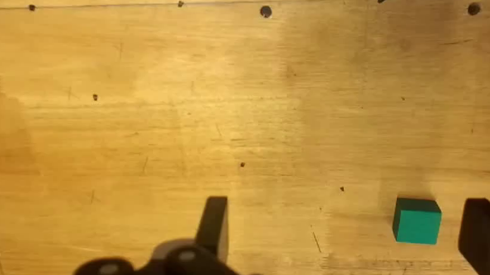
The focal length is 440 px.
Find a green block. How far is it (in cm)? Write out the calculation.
Pixel: (418, 212)
Edges: (415, 243), (418, 198)
Size in pixels = √((418 - 415)² + (243 - 198)²) = 45 px
Real size ≈ 3.9 cm
Distance from the camera = focal length × real size / size in pixels = 440 × 3.9 / 45 = 38.1 cm
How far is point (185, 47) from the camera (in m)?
0.37
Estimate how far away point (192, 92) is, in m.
0.38
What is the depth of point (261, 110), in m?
0.38
